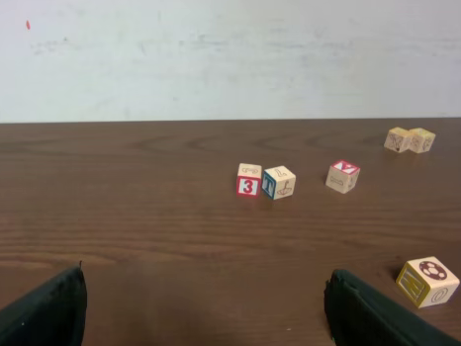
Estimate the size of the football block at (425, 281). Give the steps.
True size ~ 4.9 cm
Edge pixels: (407, 262), (446, 302)
Size in the image = sqrt((446 - 407)**2 + (302 - 262)**2) = 56 px
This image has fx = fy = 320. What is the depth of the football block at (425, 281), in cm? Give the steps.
Distance = focal length * true size / size in the image = 320 * 4.9 / 56 = 28.0 cm
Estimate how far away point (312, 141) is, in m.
0.557
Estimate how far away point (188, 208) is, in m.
0.391
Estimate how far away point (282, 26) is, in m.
0.528
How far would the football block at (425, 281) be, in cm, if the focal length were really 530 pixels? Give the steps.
Distance = focal length * true size / size in the image = 530 * 4.9 / 56 = 46.4 cm
